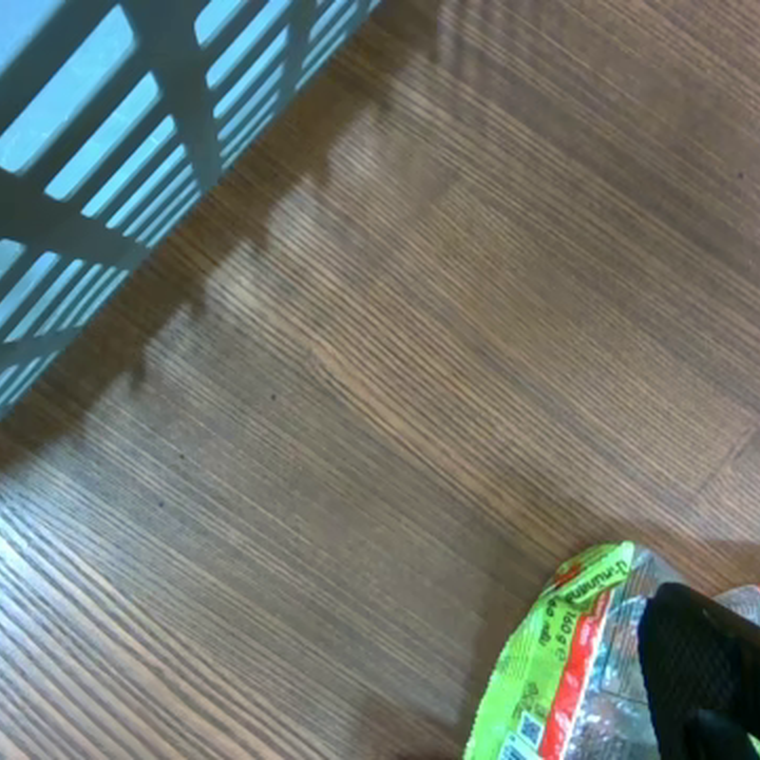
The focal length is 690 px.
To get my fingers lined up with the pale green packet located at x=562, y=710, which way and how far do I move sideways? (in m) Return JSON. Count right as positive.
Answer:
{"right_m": 0.098}
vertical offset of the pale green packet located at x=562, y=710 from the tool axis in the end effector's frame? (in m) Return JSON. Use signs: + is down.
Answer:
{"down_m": 0.152}
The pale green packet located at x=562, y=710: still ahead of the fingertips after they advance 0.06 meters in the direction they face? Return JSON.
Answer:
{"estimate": true}
